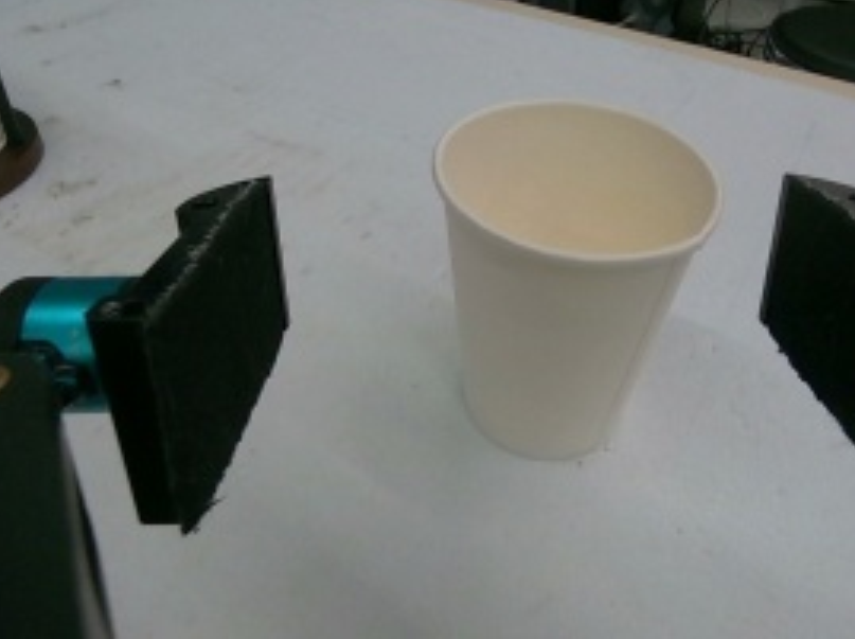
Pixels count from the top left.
Q: Not the length, the width: how wide is the cup at column 580, row 192?
A: I'd say 5.9 cm.
Q: I need the length of the cup at column 580, row 192.
A: It measures roughly 10.1 cm.
